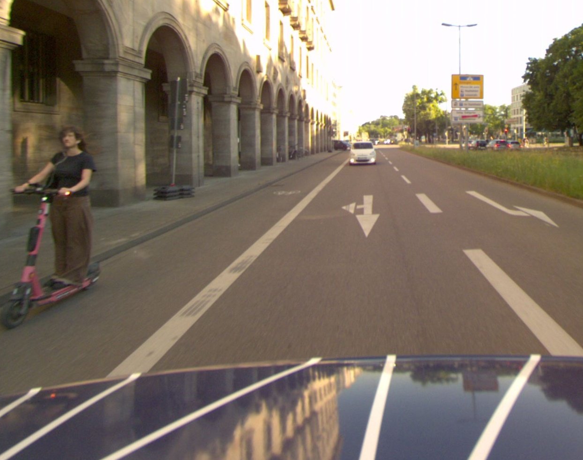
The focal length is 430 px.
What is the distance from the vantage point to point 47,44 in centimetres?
1275

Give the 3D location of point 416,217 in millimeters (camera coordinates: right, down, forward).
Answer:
(2623, -212, 8769)

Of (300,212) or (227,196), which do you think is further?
(227,196)

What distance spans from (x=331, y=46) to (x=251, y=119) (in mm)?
39252

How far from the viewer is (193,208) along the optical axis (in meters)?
10.9

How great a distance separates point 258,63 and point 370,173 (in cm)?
741

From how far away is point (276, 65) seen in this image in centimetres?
2350

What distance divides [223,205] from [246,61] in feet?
31.2

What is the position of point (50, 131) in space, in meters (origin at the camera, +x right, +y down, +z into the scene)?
(-6.43, -2.84, 13.31)

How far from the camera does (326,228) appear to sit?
833 centimetres

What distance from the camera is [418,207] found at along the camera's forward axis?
32.5ft

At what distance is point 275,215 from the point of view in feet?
33.2

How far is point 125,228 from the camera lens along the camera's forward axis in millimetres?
8749

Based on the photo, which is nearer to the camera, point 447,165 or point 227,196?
point 227,196

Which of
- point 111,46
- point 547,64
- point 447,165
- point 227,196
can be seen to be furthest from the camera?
point 547,64

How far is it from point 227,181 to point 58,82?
593 centimetres

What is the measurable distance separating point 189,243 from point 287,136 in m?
20.4

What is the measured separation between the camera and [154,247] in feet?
26.1

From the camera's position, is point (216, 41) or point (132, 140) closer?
point (132, 140)

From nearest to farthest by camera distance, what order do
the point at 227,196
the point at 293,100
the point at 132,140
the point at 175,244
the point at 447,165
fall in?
the point at 175,244 → the point at 132,140 → the point at 227,196 → the point at 447,165 → the point at 293,100

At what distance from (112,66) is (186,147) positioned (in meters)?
4.20

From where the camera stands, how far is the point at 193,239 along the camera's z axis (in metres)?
8.32

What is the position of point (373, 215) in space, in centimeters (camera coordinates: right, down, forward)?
(180, -29, 931)
